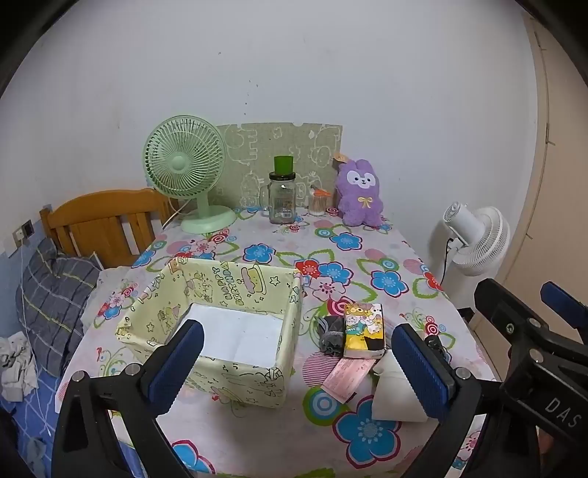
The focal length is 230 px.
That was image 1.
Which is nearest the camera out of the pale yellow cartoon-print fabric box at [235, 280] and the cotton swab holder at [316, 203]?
the pale yellow cartoon-print fabric box
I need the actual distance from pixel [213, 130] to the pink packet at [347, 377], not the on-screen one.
about 53.6 centimetres
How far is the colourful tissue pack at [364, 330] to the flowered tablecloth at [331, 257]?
about 25.8 centimetres
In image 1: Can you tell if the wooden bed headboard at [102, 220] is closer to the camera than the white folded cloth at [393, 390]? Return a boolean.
false
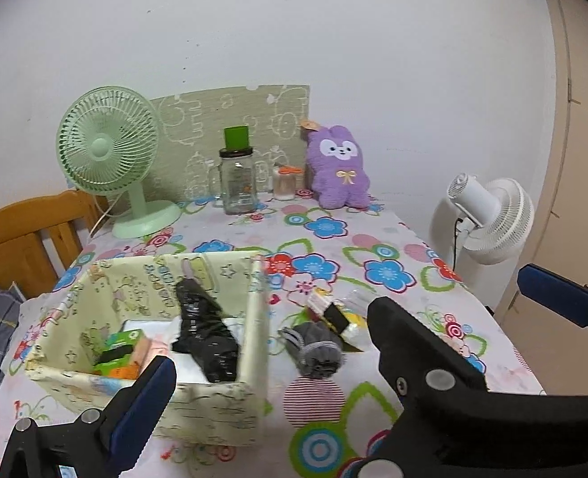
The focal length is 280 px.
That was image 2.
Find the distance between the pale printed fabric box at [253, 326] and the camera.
about 17.9 centimetres
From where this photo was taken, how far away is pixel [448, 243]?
about 93.4 centimetres
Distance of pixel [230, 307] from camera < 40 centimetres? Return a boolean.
true
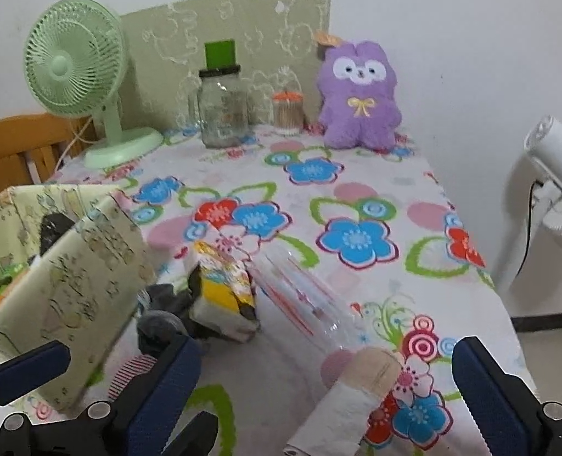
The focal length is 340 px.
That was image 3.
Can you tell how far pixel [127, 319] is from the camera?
about 25.3 centimetres
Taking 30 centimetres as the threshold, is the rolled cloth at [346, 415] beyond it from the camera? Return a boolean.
false
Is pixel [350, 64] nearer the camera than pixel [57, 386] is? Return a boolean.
false
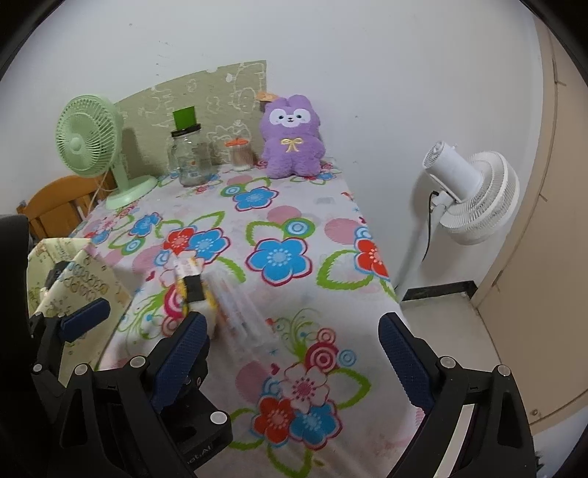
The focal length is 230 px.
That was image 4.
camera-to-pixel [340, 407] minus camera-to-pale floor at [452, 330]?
about -73.4 centimetres
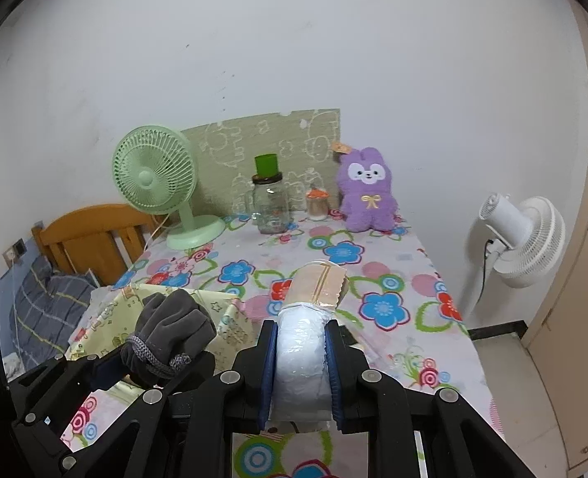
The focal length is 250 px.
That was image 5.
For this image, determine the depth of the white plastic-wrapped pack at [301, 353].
about 9.4 centimetres
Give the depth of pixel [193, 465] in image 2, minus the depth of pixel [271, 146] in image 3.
-40.7 centimetres
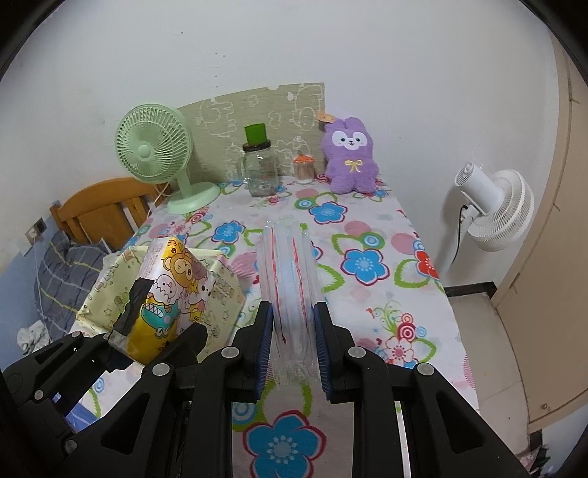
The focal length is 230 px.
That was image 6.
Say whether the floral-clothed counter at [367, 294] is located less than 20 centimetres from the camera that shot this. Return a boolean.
false
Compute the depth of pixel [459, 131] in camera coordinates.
about 51.1 centimetres
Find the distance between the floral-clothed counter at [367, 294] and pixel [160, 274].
about 27.9 centimetres
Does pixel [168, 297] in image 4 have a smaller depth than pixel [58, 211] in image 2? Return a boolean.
true
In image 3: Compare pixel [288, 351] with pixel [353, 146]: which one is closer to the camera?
pixel [288, 351]
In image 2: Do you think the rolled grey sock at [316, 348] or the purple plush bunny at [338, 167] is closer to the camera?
the rolled grey sock
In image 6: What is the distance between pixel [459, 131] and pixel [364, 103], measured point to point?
about 34.5 centimetres
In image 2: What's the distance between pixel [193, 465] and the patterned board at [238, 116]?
about 68.1 centimetres
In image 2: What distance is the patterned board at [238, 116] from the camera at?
about 62.6 centimetres
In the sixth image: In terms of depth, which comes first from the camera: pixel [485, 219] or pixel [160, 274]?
pixel [160, 274]
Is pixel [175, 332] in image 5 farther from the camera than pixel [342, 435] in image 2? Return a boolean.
false
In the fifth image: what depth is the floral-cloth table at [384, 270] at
about 45.0 centimetres
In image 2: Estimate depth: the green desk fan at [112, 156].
about 39.7 centimetres
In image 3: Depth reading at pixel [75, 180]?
about 53.9 centimetres
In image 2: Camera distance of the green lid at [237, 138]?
about 53.2 centimetres
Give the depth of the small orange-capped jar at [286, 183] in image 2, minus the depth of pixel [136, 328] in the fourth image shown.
44.5 centimetres
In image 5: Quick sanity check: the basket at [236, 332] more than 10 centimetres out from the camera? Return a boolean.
true
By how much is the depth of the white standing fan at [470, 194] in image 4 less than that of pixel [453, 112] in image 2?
26.7 centimetres
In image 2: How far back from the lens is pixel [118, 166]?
about 41.6 centimetres
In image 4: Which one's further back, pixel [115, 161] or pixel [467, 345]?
pixel [467, 345]
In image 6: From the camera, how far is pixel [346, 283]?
about 33.4 centimetres
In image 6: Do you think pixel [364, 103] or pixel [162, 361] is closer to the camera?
pixel [162, 361]
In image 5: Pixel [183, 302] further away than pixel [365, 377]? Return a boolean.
true
